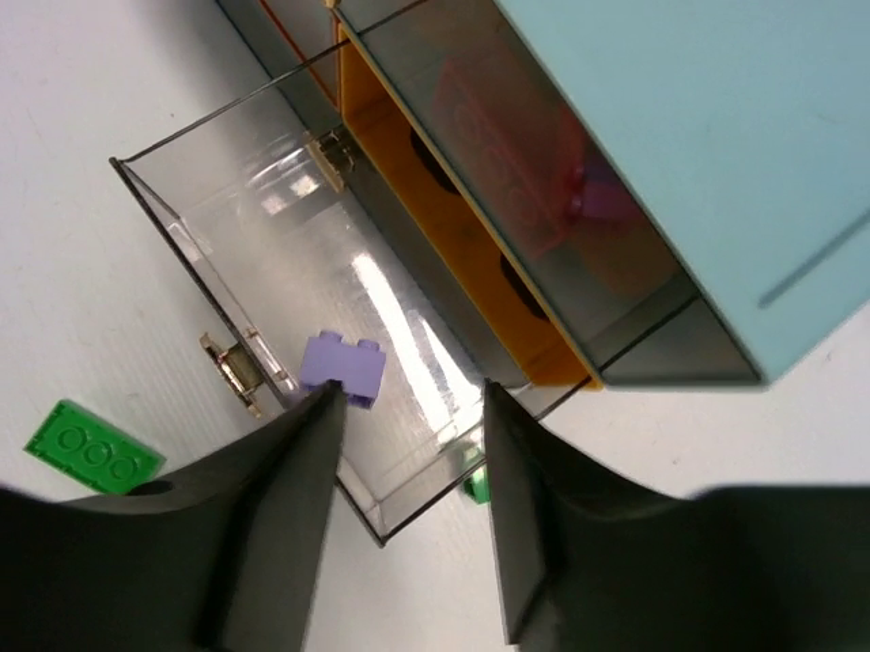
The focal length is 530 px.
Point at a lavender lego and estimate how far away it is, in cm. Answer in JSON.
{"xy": [358, 366], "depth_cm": 21.3}
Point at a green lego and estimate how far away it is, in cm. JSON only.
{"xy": [74, 440], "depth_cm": 29.3}
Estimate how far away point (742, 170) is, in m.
0.12
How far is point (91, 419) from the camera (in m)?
0.29
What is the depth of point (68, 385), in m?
0.30
